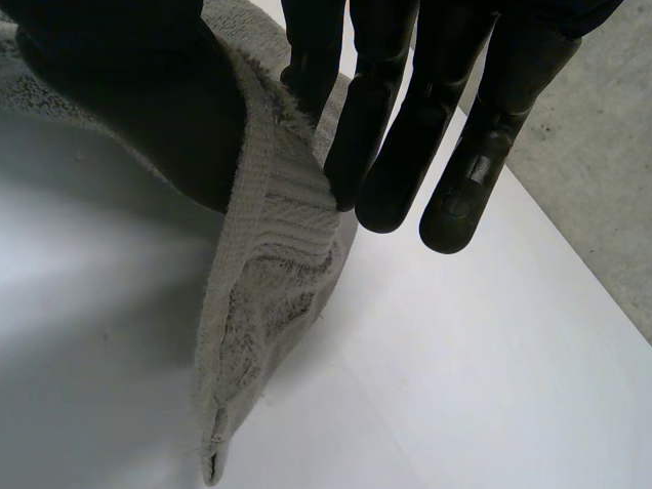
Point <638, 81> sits 52.9 centimeters from the camera.
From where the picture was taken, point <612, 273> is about 59.6 centimeters away.
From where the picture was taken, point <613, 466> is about 33.1 centimeters away.
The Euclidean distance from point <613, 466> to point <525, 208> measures 35.5 centimeters.
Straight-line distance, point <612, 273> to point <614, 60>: 29.7 centimeters.
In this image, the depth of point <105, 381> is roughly 16.0 centimeters.
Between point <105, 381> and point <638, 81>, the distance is 67.7 centimeters.
